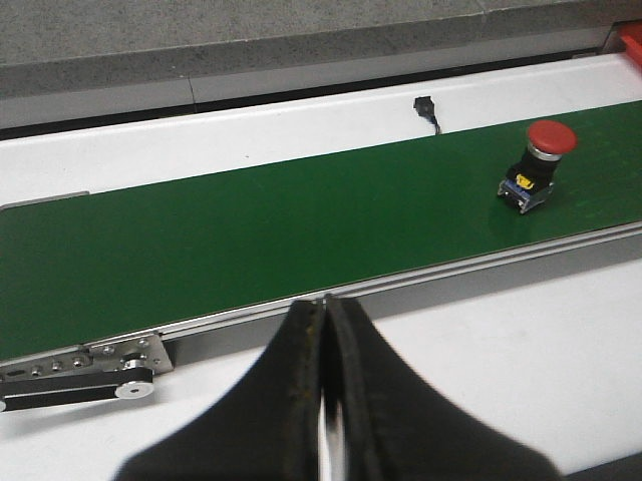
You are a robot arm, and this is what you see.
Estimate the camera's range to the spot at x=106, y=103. roughly 59 centimetres
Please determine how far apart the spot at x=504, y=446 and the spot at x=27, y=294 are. roughly 40 centimetres
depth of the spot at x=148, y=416 roughly 39 centimetres
